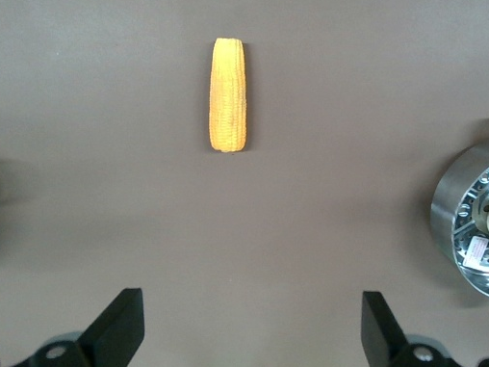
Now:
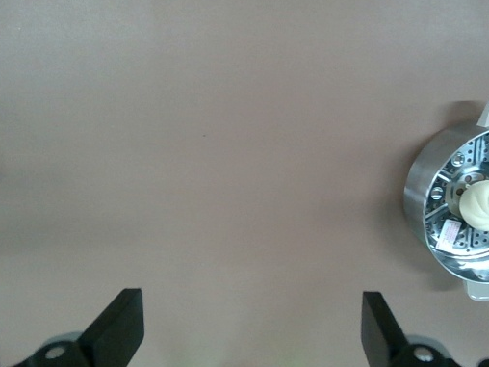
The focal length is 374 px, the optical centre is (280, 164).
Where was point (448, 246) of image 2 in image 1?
[475, 262]
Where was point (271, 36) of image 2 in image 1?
[300, 56]
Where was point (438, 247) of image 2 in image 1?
[465, 263]
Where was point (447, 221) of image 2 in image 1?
[474, 237]
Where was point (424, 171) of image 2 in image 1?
[453, 189]
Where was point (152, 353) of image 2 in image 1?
[179, 365]
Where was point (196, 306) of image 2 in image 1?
[223, 321]
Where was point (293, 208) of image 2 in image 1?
[319, 224]
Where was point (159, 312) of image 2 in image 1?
[187, 326]
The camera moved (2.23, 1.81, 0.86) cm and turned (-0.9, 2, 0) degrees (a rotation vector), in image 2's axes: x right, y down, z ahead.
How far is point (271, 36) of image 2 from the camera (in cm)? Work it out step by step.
Match in image 1: (300, 56)
Lens distortion: small
Corrected for the turn = (300, 56) rotated by (0.9, -2, 0) degrees = (287, 50)
Shift in x = 287 − 271 = 16 px
Pixels from centre = 287 − 280 = 7 px
Depth = (focal length × move right − pixels from centre × move ahead) ÷ shift = (374 × 2.23 − 7 × 0.86) ÷ 16 = (834.02 − 6.02) ÷ 16 = 828 ÷ 16 = 51.8 cm
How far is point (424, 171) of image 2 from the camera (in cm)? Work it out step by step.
Match in image 1: (453, 189)
Lens distortion: small
Corrected for the turn = (453, 189) rotated by (0.9, -2, 0) degrees = (437, 183)
Shift in x = 437 − 424 = 13 px
Pixels from centre = 437 − 280 = 157 px
Depth = (focal length × move right − pixels from centre × move ahead) ÷ shift = (374 × 2.23 − 157 × 0.86) ÷ 13 = (834.02 − 135.02) ÷ 13 = 699 ÷ 13 = 53.8 cm
